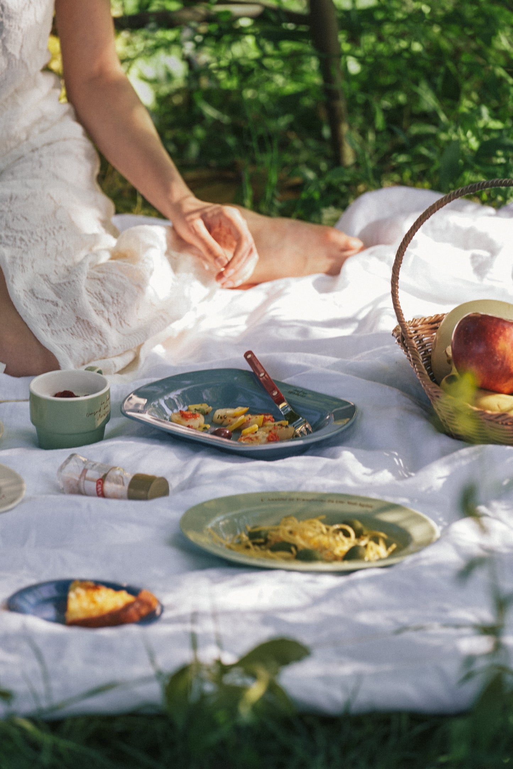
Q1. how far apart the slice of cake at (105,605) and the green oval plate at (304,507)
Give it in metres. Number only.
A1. 0.233

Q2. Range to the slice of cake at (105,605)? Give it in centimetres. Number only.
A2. 103.0

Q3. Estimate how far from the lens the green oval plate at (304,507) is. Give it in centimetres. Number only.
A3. 115.6

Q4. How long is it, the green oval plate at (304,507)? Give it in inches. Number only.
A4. 10.0

